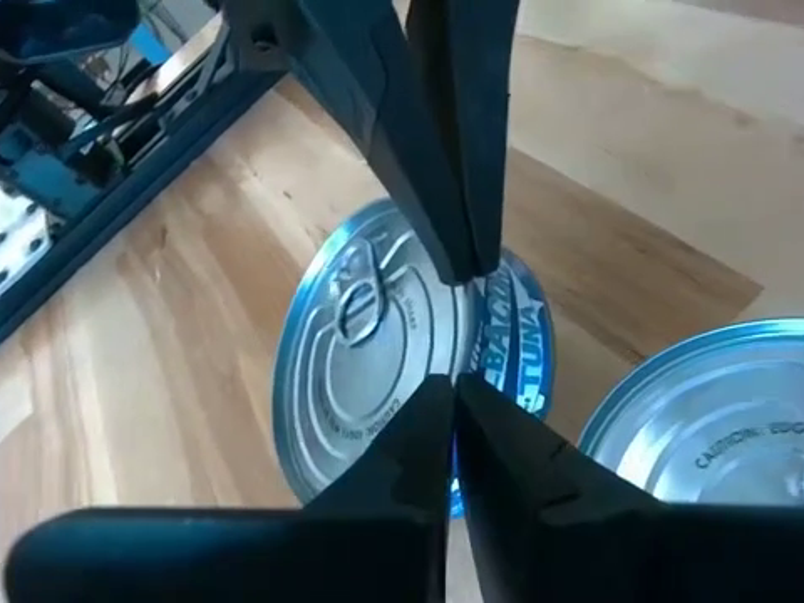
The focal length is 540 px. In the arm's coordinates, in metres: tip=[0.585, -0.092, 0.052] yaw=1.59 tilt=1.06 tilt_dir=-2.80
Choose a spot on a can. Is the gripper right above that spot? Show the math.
Can: pixel (778, 412)
Going straight down, the gripper lands at: (547, 480)
Offset right in the image ≈ 0.056 m
Offset up in the image ≈ -0.005 m (measured in the arm's xy plane; from this camera angle, the point appears above the landing spot)
Image right, in the arm's axes = (cos(yaw), sin(yaw)) = (cos(1.59), sin(1.59)) = (-0.019, 1.000)
Image up, in the arm's axes = (-sin(yaw), cos(yaw)) = (-1.000, -0.019)
Move = offset right * image right + offset up * image up = 0.056 * (-0.019, 1.000) + (-0.005) * (-1.000, -0.019) = (0.004, 0.056) m
Goal = tip + move = (0.585, -0.092) + (0.004, 0.056) = (0.589, -0.036) m
Distance to move = sqrt(0.004^2 + 0.056^2) = 0.056 m
Lined up (within 0.02 m)? 0.056 >= 0.02, so no
